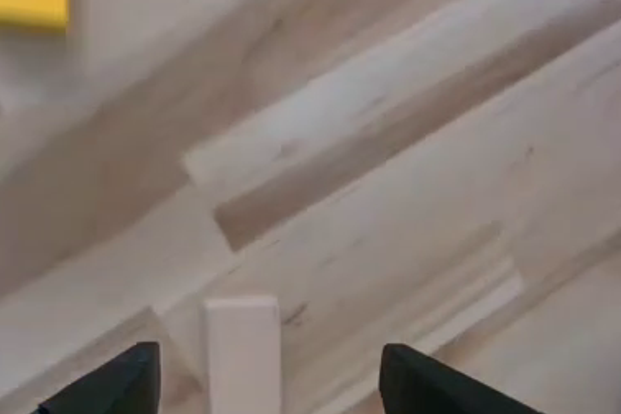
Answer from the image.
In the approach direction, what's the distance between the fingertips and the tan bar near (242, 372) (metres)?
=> 0.102 metres
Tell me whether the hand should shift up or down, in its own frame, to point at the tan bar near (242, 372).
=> down
